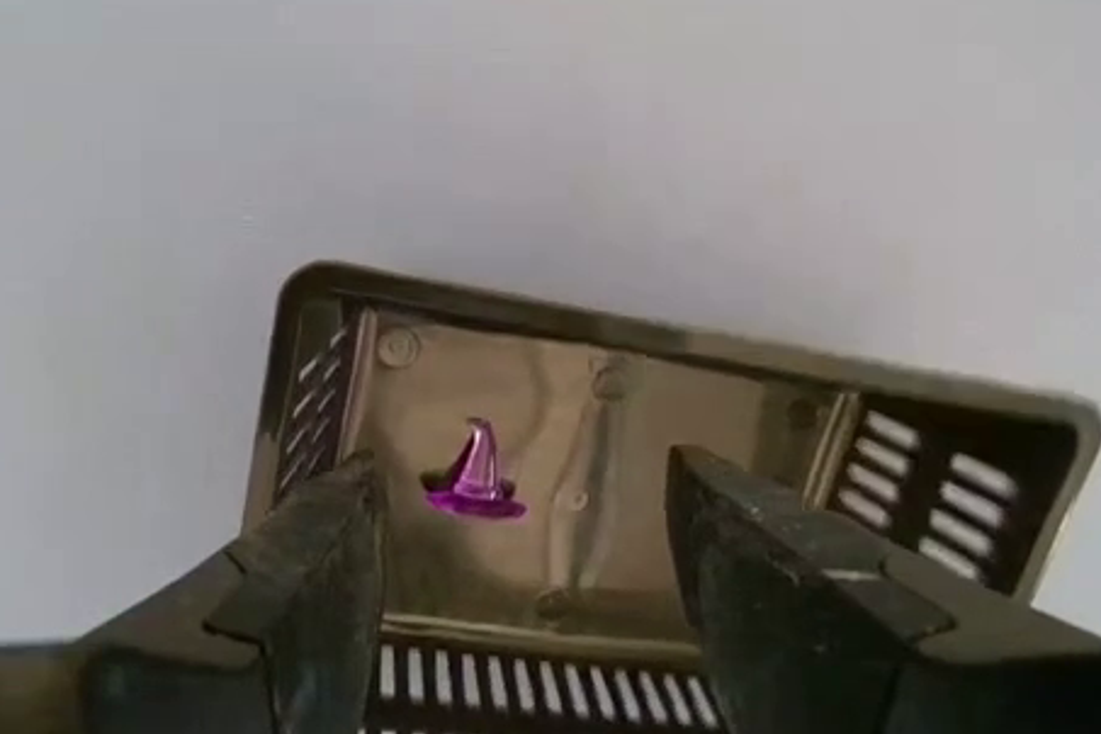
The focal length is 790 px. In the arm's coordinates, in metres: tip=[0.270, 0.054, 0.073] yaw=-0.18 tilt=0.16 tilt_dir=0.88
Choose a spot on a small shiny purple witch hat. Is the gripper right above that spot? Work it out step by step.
Small shiny purple witch hat: at (472, 475)
Spot straight below the gripper: (472, 377)
Gap right in the image ~ 0.000 m
Gap up in the image ~ -0.023 m
Image right, in the arm's axes = (cos(yaw), sin(yaw)) = (cos(-0.18), sin(-0.18)) = (0.984, -0.179)
Image up, in the arm's axes = (-sin(yaw), cos(yaw)) = (0.179, 0.984)
Move = gap right * image right + gap up * image up = 0.000 * (0.984, -0.179) + (-0.023) * (0.179, 0.984) = (-0.004, -0.023) m
Target = tip + move = (0.270, 0.054) + (-0.004, -0.023) = (0.266, 0.031) m
Length of the move = sqrt((-0.004)**2 + (-0.023)**2) = 0.023 m
Lined up (within 0.02 m)? 0.023 >= 0.02, so no
